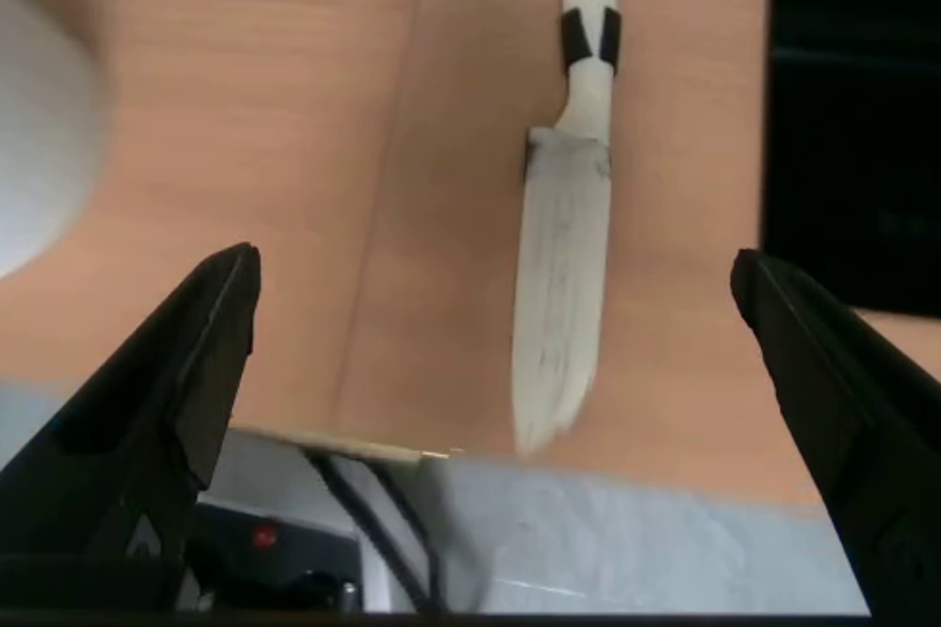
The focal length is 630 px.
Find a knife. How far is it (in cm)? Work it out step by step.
Location: (566, 208)
Edge pixels: (525, 194), (611, 200)
Apparent size = sqrt((611 - 525)**2 + (200 - 194)**2) = 86 px
Physical size ~ 4.7 cm
Depth = focal length * physical size / apparent size = 630 * 4.7 / 86 = 34.4 cm
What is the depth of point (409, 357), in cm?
32.7
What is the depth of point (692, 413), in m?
0.313
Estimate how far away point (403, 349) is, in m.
0.328
